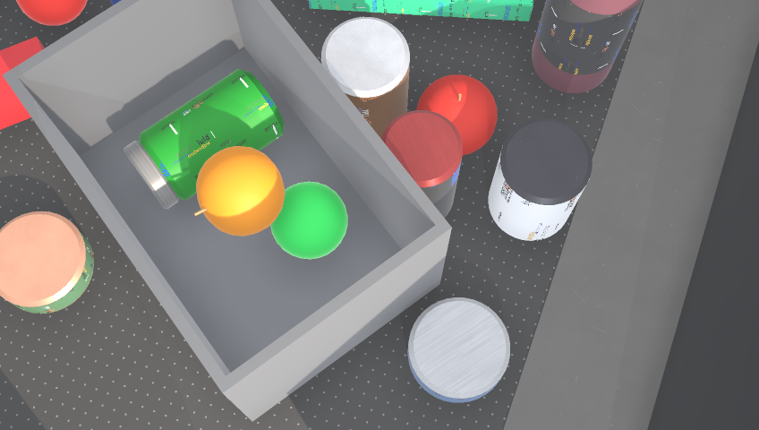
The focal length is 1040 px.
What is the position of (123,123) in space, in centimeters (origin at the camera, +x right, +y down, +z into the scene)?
(-23.4, -8.4, 94.9)

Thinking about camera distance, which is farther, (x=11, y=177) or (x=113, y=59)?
(x=11, y=177)

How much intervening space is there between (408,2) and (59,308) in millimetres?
420

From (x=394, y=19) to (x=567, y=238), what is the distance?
2.402 ft

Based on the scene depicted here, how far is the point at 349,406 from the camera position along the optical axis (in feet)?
2.883

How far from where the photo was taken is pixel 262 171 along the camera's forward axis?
82.8 centimetres

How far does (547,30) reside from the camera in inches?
35.38

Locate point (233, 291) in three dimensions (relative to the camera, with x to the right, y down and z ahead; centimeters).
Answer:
(-12.8, 6.7, 90.6)

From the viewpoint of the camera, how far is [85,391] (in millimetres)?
883

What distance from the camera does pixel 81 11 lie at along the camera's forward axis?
970 mm

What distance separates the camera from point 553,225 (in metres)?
0.882

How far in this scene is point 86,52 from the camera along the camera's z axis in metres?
0.818

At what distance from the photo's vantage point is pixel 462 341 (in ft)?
2.820

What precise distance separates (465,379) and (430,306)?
0.223 feet

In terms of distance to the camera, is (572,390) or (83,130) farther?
(572,390)

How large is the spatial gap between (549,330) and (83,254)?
0.877m

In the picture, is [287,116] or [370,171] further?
[287,116]
